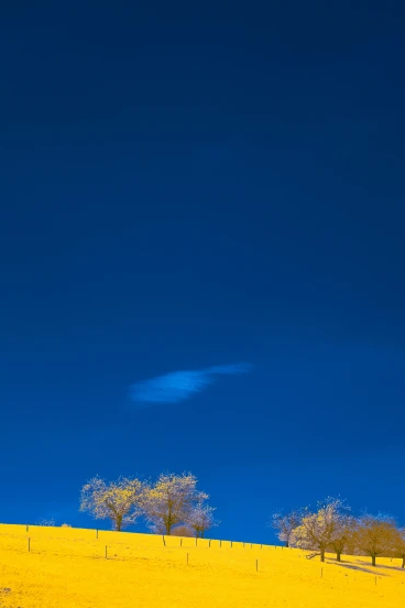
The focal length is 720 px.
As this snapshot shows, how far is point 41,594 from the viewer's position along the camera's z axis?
5903cm

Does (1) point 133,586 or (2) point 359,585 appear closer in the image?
(1) point 133,586

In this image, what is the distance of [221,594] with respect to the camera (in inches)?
2604

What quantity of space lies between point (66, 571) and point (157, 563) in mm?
12359

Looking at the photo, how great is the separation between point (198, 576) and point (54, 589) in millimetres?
17311

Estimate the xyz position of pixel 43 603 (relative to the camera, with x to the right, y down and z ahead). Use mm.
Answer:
(-12330, 23215, 57042)

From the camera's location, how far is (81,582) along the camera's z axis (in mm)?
64332

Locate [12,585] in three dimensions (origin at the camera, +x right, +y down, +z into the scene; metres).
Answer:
(-15.48, 22.97, 59.97)

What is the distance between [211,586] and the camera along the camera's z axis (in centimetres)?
6904

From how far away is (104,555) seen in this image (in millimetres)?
76677

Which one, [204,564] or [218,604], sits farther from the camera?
[204,564]

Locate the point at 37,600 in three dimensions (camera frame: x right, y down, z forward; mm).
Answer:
(-12821, 23160, 57331)

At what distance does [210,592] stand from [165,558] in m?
13.5

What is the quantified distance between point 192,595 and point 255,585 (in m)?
9.11

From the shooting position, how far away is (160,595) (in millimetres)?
63797

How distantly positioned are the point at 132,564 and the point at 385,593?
88.1ft

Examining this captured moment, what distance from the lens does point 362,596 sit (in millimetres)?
73091

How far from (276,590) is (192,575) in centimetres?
862

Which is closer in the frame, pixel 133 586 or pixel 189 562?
pixel 133 586

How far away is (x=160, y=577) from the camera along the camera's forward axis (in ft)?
230

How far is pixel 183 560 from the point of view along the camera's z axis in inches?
3133
